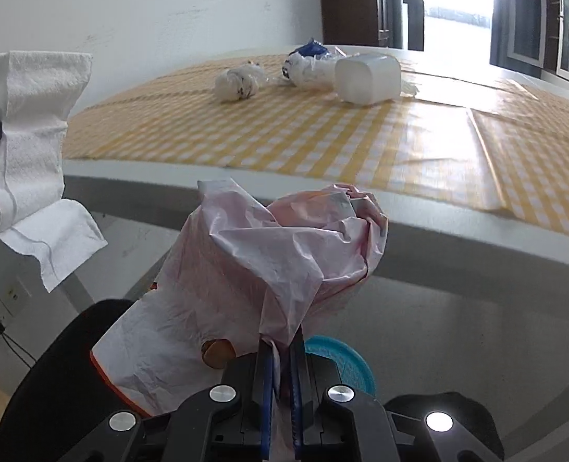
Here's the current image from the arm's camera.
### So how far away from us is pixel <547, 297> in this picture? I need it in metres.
0.145 metres.

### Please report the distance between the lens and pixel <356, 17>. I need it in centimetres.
Roughly 204.9 centimetres.

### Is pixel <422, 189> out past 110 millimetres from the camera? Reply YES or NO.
YES

